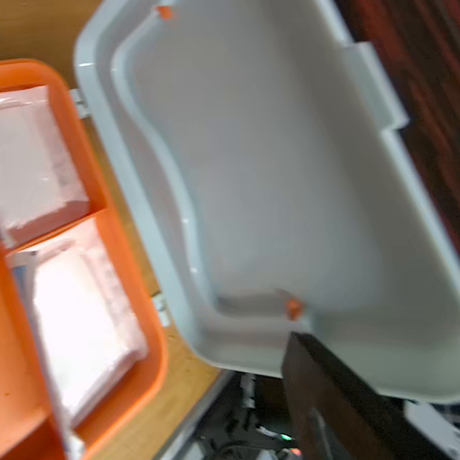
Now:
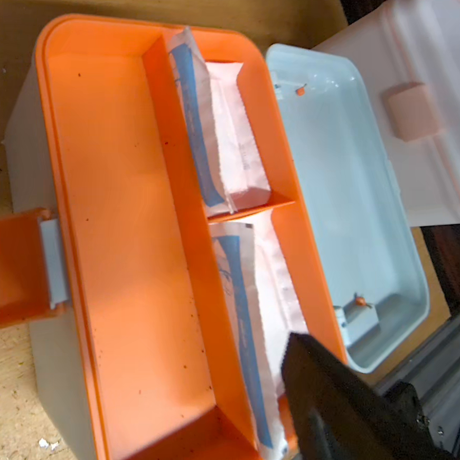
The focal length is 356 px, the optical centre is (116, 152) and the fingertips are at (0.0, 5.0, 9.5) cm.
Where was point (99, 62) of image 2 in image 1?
out of view
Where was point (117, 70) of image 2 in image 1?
out of view
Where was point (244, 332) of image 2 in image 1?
[44, 351]
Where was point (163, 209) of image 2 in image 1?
out of view
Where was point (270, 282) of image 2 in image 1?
[95, 286]
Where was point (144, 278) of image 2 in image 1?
out of view
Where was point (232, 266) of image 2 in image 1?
[23, 295]
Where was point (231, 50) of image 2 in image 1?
[29, 76]
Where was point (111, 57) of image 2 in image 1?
out of view
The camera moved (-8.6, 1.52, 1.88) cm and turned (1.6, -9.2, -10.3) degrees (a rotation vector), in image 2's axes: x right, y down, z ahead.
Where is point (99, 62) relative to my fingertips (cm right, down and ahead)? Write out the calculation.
Match in image 1: out of view, so can't triangulate
Estimated depth ≈ 20.6 cm
Right of the camera ≈ -1.0 cm
Down from the camera ≈ -4.9 cm
From the fingertips = (right, down, depth) - fingertips = (-1.0, -4.9, 20.6) - (0.0, 5.0, 9.5) = (-1.0, -9.9, 11.1) cm
Would the fingertips close on that exact spot? no
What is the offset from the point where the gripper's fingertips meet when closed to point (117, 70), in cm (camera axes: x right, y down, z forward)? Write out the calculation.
Match in image 1: out of view, so can't triangulate
Estimated depth ≈ 21.0 cm
Right of the camera ≈ 0.1 cm
Down from the camera ≈ -4.6 cm
From the fingertips = (right, down, depth) - fingertips = (0.1, -4.6, 21.0) - (0.0, 5.0, 9.5) = (0.1, -9.6, 11.5) cm
Would the fingertips close on that exact spot? no
